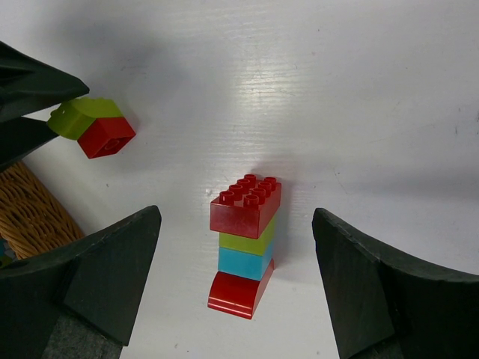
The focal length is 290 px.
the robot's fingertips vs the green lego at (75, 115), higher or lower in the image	lower
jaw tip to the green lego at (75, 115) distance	158 mm
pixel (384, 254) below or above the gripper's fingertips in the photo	below
